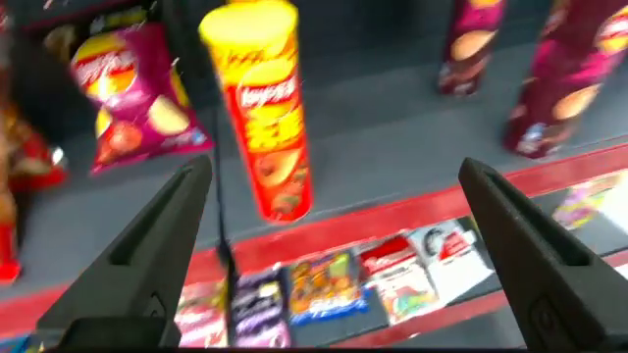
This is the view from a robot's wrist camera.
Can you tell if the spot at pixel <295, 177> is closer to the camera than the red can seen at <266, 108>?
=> no
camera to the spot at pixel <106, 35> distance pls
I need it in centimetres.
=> 39.5 centimetres
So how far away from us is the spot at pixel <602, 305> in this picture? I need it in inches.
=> 2.6 inches
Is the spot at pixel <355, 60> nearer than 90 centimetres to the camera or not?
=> yes
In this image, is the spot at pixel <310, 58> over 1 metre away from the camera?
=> no
